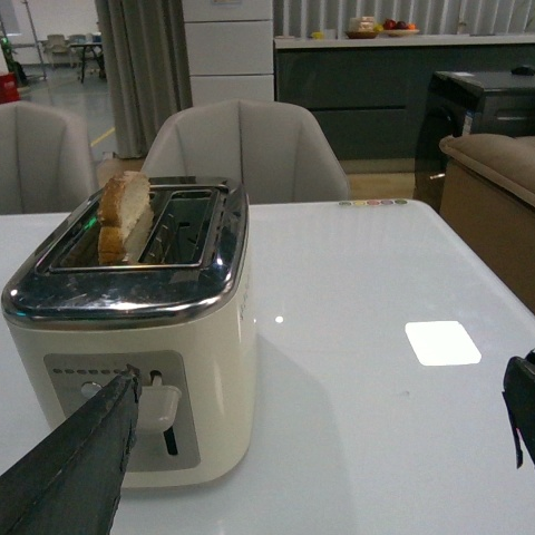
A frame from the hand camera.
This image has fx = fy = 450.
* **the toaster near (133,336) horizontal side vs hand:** left
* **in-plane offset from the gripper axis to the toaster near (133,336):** 3.4in to the left, 3.5in down
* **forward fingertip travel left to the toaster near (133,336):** 4.9in
